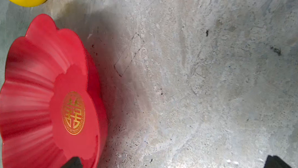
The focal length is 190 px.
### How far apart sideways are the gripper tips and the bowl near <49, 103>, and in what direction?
7.2 in to the left

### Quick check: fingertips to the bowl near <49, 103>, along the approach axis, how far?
approximately 6.3 in

